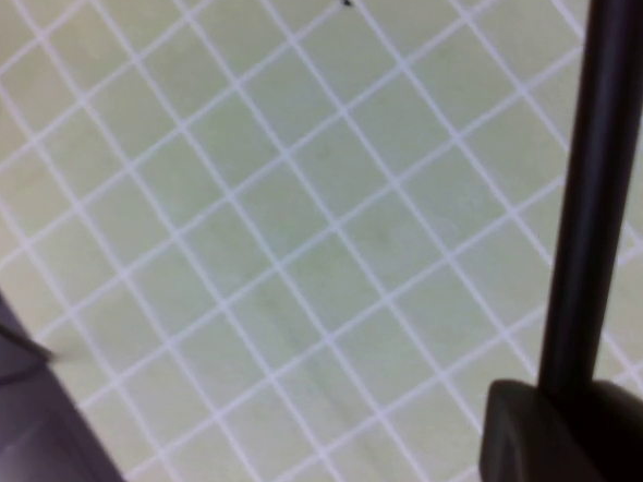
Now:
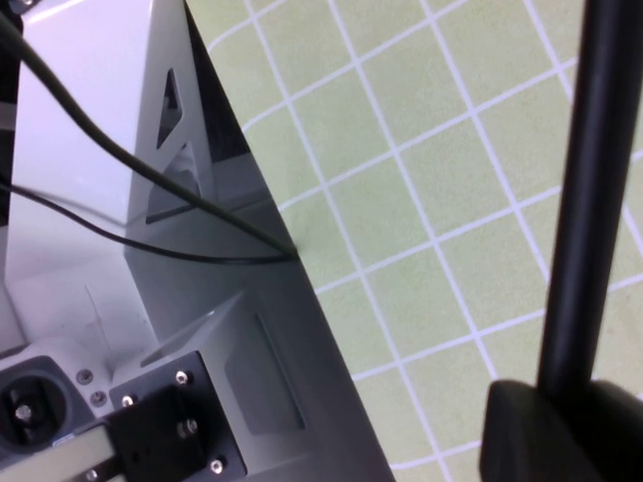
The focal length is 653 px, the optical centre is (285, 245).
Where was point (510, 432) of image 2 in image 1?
on the gripper
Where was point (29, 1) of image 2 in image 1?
out of view
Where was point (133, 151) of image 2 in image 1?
out of view
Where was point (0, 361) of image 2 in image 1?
out of view
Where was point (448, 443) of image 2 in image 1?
out of view
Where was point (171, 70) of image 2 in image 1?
out of view
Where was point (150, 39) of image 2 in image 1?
out of view
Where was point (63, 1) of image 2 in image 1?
out of view
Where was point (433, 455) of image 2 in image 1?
out of view
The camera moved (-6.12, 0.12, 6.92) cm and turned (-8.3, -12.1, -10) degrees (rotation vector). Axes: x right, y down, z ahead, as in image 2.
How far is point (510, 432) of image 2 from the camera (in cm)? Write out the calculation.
In image 1: it moves with the camera, so can't triangulate
Depth ≈ 9.7 cm
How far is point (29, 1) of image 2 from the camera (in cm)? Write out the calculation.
In image 1: out of view, so can't triangulate
Depth ≈ 39.0 cm
